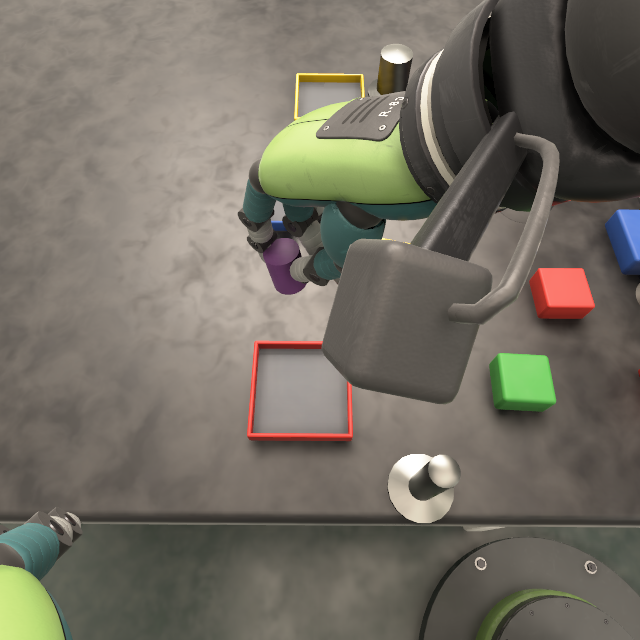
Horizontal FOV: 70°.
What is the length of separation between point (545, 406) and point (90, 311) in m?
0.478

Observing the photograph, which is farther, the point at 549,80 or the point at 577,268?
the point at 577,268

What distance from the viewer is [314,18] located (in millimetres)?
759

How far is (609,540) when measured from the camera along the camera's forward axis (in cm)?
108.4

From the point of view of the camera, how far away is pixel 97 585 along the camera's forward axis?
1.034 meters

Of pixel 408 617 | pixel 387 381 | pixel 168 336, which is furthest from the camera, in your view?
pixel 408 617

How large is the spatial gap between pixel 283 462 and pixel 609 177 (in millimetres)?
368

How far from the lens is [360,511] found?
40.6 cm

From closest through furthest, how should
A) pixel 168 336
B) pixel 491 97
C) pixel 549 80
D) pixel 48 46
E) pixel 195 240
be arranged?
pixel 549 80, pixel 491 97, pixel 168 336, pixel 195 240, pixel 48 46

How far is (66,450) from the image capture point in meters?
0.429

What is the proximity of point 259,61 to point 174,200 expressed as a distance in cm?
29.6

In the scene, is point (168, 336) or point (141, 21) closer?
point (168, 336)

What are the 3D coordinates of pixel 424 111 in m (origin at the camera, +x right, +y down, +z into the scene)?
(0.033, -0.066, 0.145)

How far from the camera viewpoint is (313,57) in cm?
71.0

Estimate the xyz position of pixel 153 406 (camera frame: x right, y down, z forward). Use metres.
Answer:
(-0.164, 0.085, 0.449)

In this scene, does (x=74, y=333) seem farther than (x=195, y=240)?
No

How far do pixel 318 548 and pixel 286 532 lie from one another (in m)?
0.084

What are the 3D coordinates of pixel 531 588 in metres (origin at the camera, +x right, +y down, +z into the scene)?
(0.463, 0.588, 0.997)

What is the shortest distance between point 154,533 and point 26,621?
1.144m

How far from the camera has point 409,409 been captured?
450 millimetres

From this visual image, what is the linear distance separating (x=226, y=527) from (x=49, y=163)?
868 mm

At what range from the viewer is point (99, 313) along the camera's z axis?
1.631 ft

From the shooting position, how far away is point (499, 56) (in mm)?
128
